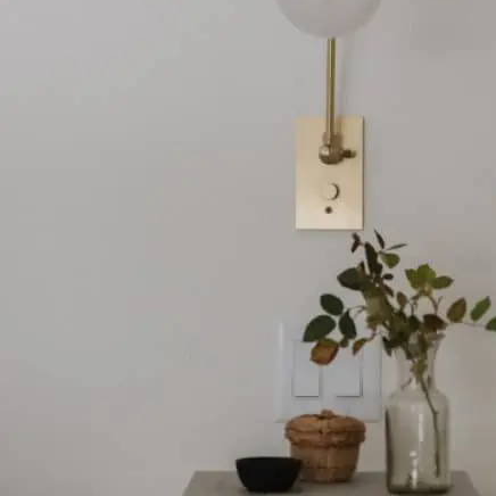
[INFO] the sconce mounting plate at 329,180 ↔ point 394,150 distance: 0.3 ft.
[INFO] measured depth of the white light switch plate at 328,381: 7.0 ft.
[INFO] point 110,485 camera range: 7.0 ft.
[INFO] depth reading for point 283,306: 7.0 ft.
